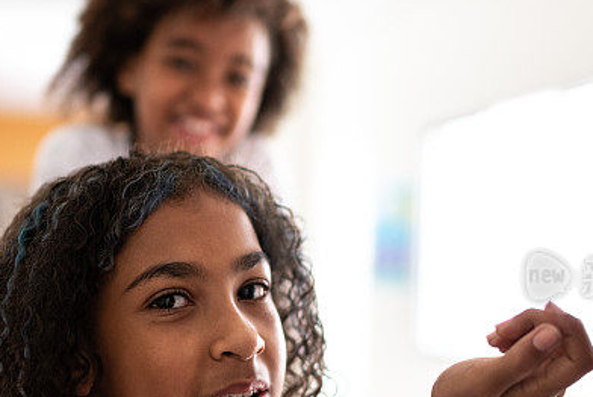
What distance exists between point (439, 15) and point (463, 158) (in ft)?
7.94

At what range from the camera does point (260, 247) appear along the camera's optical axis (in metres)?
0.90

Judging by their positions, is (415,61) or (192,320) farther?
(415,61)

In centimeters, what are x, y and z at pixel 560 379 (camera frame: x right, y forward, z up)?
(17, 66, -12)

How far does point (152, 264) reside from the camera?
80cm

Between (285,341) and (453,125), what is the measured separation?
3014 millimetres

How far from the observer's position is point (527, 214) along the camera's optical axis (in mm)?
1224

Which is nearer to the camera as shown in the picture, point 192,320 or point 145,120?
point 192,320

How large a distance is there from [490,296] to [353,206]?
15.9 ft

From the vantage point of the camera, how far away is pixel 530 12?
423cm

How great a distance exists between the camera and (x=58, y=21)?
255 inches

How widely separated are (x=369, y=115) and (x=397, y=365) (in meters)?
1.50

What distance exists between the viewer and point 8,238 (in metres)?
0.89

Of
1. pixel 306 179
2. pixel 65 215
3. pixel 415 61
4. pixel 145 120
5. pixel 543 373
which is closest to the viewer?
pixel 543 373

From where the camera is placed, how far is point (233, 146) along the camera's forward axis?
1421 mm

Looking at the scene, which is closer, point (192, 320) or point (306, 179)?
point (192, 320)

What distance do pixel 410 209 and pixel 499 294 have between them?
172 inches

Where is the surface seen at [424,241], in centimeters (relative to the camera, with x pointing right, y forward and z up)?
(59, 470, -20)

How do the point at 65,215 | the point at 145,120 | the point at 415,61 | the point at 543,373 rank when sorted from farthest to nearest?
the point at 415,61, the point at 145,120, the point at 65,215, the point at 543,373

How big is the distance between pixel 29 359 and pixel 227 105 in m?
0.64

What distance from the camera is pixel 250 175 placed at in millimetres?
963

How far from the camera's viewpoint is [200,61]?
54.1 inches

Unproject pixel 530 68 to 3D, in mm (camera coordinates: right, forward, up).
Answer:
(955, 4216, 526)
